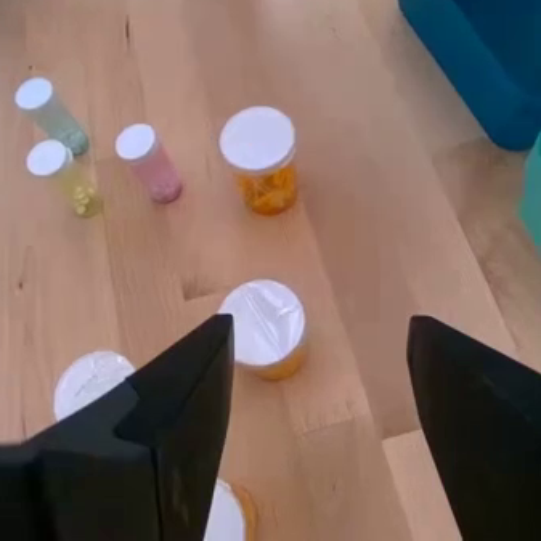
Prompt: Suppose the robot picks up the bottle at (140, 148), then the white cap at (257, 134). Which way does its hand move between the picks, right or left?
Response: right

Prompt: If the wrist camera rolled 180 degrees about its lens axis, on which side of the bottle at (140, 148) would the white cap at (257, 134) appear, right or left?
Response: left

